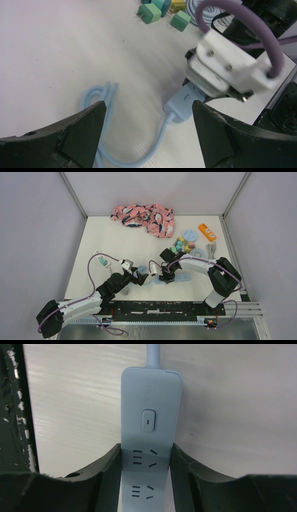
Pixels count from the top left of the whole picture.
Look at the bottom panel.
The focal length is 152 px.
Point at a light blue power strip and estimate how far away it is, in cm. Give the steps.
Position in the image: (151, 421)
Edge pixels: (121, 428), (175, 428)
Size in the image = 175 - 121 = 54 px
True size ≈ 4.2 cm
Distance from the camera = focal length × true size / size in the image = 152 × 4.2 / 54 = 11.8 cm
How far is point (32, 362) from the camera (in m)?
0.14
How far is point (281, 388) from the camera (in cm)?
13.1
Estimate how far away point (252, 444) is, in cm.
15.4
